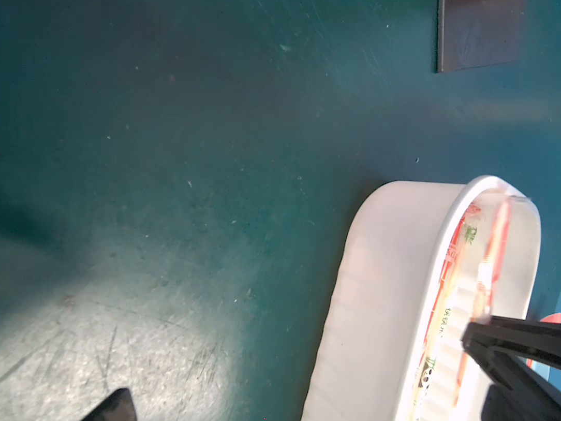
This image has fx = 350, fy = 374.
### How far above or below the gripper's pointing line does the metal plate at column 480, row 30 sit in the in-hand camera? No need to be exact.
Up 65 mm

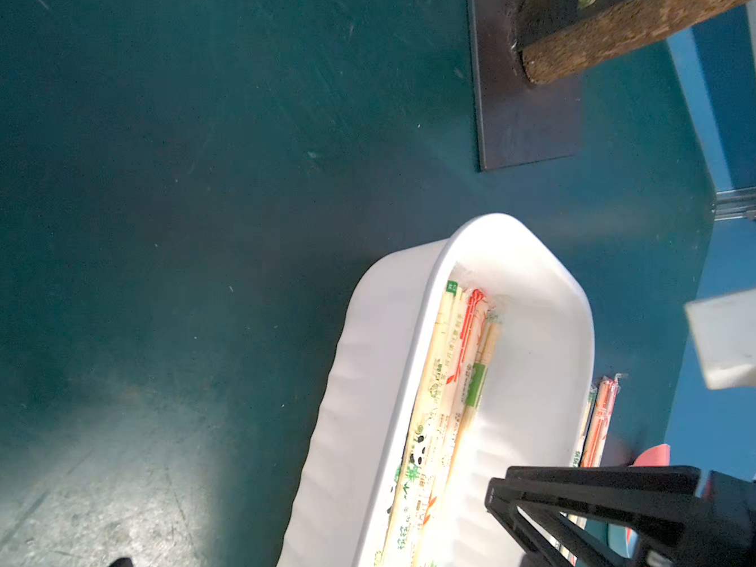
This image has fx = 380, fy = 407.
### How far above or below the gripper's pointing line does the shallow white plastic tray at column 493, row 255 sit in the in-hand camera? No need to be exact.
Up 36 mm

